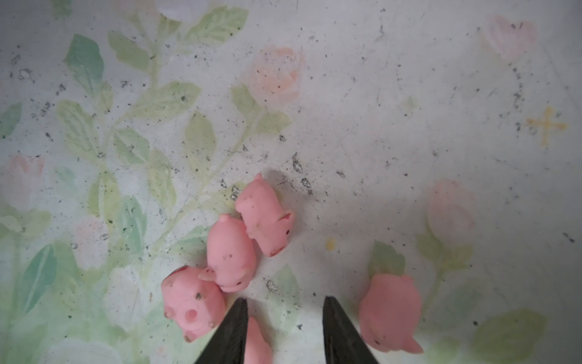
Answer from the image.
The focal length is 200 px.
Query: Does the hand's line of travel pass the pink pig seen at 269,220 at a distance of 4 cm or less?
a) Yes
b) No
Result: a
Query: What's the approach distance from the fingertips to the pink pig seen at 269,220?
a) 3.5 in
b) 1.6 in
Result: b
